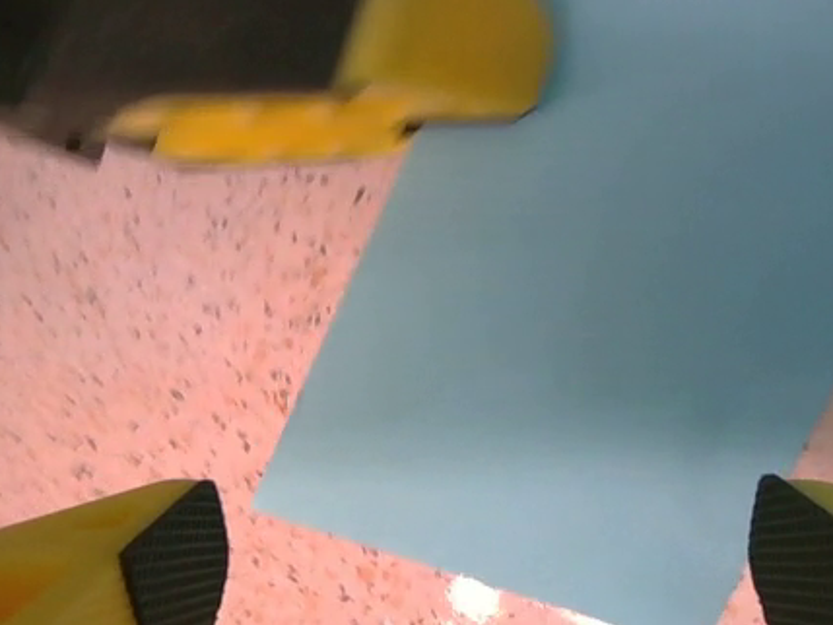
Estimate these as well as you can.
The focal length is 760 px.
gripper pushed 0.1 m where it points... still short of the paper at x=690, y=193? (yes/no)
No
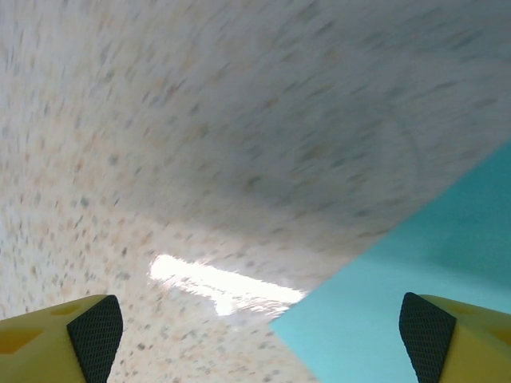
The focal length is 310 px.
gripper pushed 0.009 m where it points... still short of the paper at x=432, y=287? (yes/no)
Yes
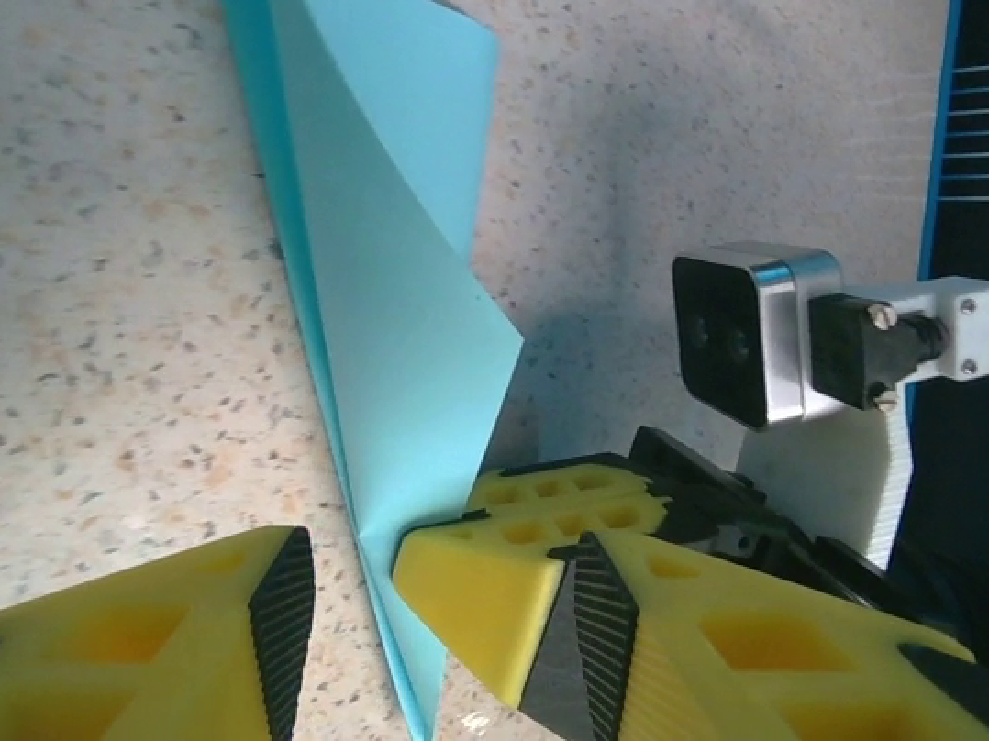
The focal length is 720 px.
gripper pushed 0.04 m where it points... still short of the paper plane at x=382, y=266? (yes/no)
Yes
